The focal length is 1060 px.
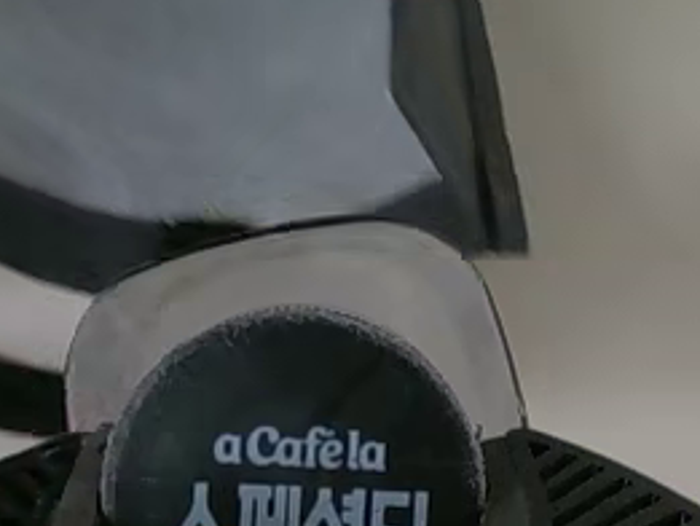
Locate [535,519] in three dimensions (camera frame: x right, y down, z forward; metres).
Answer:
(0.018, 0.025, 0.100)

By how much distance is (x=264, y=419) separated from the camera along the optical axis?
4.08 inches

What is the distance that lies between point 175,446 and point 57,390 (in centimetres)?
27.2

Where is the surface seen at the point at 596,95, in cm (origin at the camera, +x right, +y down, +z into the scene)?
(9.2, -6.2, 39.9)

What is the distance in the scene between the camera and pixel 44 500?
0.104 m

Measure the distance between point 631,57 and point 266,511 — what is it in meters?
0.339

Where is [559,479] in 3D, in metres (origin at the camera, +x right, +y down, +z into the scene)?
(0.022, 0.023, 0.108)

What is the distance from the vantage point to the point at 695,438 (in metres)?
0.351

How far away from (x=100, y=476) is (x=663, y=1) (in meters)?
0.358

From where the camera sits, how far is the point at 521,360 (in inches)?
14.31

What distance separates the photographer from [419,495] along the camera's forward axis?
102 mm

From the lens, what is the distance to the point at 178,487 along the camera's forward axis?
10.3 cm

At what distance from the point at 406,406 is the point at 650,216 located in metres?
0.297

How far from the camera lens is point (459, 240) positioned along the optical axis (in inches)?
10.70

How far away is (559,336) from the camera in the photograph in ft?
1.202

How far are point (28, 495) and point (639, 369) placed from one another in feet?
0.947

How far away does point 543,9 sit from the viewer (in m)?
0.413
